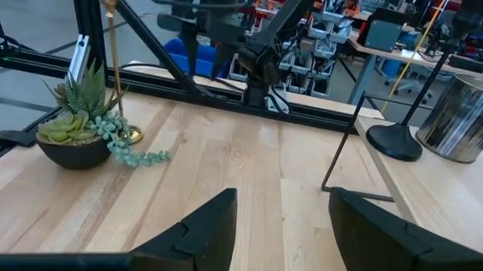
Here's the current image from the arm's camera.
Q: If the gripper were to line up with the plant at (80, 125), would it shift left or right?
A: Left.
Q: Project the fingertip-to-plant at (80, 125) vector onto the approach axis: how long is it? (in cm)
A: 26.4 centimetres.
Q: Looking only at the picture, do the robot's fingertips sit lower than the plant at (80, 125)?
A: Yes.
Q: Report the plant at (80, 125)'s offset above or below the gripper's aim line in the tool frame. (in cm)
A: 3.8 centimetres down.
